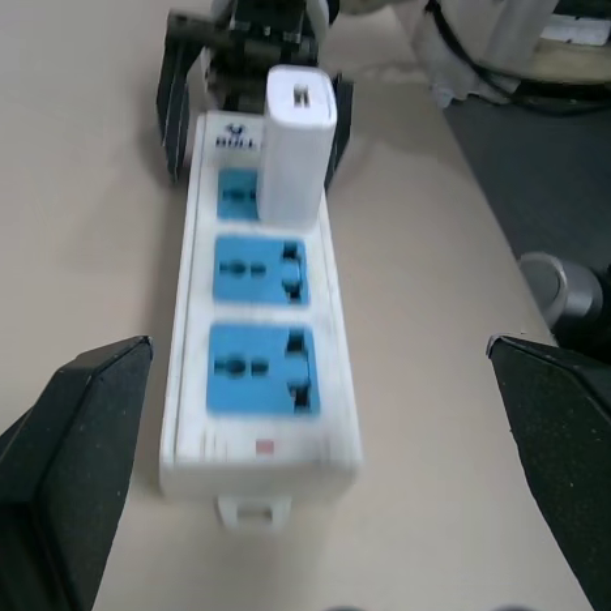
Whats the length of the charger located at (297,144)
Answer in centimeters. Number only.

6

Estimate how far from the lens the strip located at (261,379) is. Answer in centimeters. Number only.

15

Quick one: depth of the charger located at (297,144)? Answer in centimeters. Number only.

17

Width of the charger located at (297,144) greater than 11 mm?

yes

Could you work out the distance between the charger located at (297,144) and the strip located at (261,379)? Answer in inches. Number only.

3

